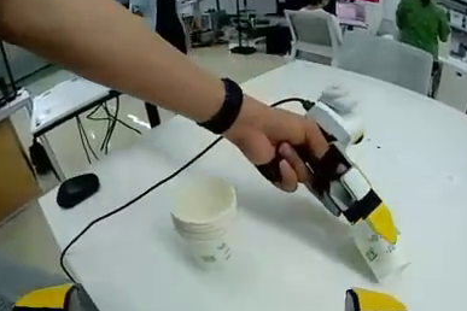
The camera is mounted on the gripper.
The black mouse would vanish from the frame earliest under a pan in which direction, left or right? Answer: right
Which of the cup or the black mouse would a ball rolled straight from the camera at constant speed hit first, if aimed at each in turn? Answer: the cup
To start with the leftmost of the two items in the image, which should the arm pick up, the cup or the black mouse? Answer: the black mouse
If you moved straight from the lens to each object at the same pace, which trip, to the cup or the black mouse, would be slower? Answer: the black mouse
